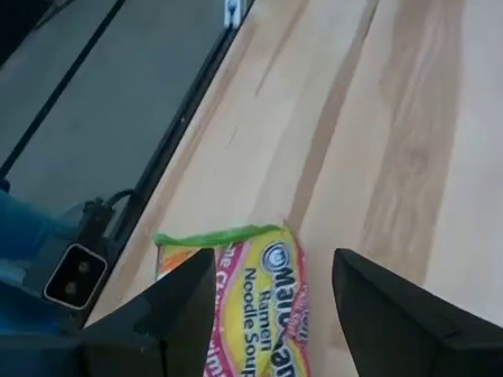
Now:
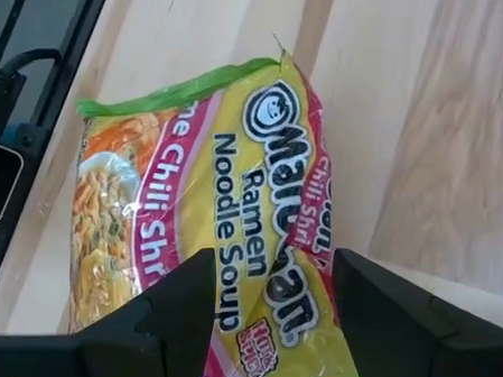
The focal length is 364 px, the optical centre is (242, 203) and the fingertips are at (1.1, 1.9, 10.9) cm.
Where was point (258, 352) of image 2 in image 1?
out of view
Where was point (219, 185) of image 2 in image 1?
[245, 297]
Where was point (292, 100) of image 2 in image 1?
[288, 253]
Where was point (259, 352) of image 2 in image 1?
out of view
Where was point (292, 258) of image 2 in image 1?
[285, 342]
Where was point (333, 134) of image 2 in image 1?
[310, 269]
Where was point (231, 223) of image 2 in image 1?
[252, 320]
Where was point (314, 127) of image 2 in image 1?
[299, 268]
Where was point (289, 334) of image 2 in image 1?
out of view
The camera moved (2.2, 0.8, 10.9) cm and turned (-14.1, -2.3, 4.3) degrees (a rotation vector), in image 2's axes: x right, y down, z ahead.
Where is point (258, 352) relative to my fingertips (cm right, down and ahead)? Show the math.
Same point in image 1: out of view, so can't triangulate
Estimated depth ≈ 11.1 cm
Right of the camera = (x − centre x) × depth ÷ focal length = (258 − 242) × 11.1 ÷ 364 = 0.5 cm
Down from the camera = (y − centre y) × depth ÷ focal length = (352 − 203) × 11.1 ÷ 364 = 4.5 cm
Offset = (right, down, depth) − fingertips = (0.5, 4.5, 11.1) − (1.1, 1.9, 10.9) = (-0.6, 2.6, 0.2) cm
Would closing now pinch that exact spot? no
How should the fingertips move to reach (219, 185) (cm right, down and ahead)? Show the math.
Same point in image 1: (245, 297)
Lens distortion: small
Corrected for the turn = (245, 297) rotated by (14.1, 2.3, -4.3) degrees = (263, 205)
Parallax in x = 263 − 219 = 44 px
Pixels from centre = 263 − 242 = 21 px
Depth = (focal length × move right − pixels from centre × move ahead) ÷ parallax = (364 × 2.2 − 21 × 10.9) ÷ 44 = (800.8 − 228.9) ÷ 44 = 571.9 ÷ 44 = 13.0 cm
Right of the camera = (x − centre x) × depth ÷ focal length = (219 − 242) × 13.0 ÷ 364 = -0.8 cm
Down from the camera = (y − centre y) × depth ÷ focal length = (185 − 203) × 13.0 ÷ 364 = -0.6 cm
Offset = (right, down, depth) − fingertips = (-0.8, -0.6, 13.0) − (1.1, 1.9, 10.9) = (-1.9, -2.5, 2.1) cm
Would closing now pinch that exact spot? no
